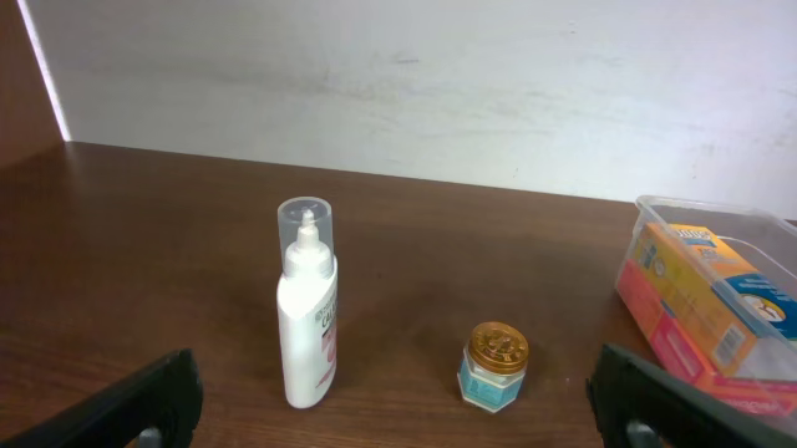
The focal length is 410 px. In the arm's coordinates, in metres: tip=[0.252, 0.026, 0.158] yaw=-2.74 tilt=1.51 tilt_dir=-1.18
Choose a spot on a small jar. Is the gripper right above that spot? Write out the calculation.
Small jar: pixel (491, 373)
Going straight down, the gripper lands: below the picture
Error right in the picture ≈ 0.075 m
Error up in the picture ≈ 0.118 m
Picture right, in the arm's axes = (cos(yaw), sin(yaw)) = (cos(-2.74), sin(-2.74)) = (-0.920, -0.391)
Picture up, in the arm's axes = (-sin(yaw), cos(yaw)) = (0.391, -0.920)
Move = error right · picture right + error up · picture up = 0.075 · (-0.920, -0.391) + 0.118 · (0.391, -0.920) = (-0.023, -0.138) m
Goal = tip + move = (0.252, 0.026) + (-0.023, -0.138) = (0.229, -0.112) m
Distance to move = √((-0.023)² + (-0.138)²) = 0.140 m
Lined up (within 0.02 m)? 0.140 ≥ 0.02, so no
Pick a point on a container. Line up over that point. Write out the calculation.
Container: pixel (706, 280)
Going straight down, the gripper lands: below the picture
Error right in the picture ≈ 0.241 m
Error up in the picture ≈ 0.176 m
Picture right, in the arm's axes = (cos(yaw), sin(yaw)) = (cos(-2.74), sin(-2.74)) = (-0.920, -0.391)
Picture up, in the arm's axes = (-sin(yaw), cos(yaw)) = (0.391, -0.920)
Move = error right · picture right + error up · picture up = 0.241 · (-0.920, -0.391) + 0.176 · (0.391, -0.920) = (-0.153, -0.256) m
Goal = tip + move = (0.252, 0.026) + (-0.153, -0.256) = (0.099, -0.230) m
Distance to move = √((-0.153)² + (-0.256)²) = 0.298 m
Lined up to begin with (within 0.02 m)? 0.298 ≥ 0.02, so no
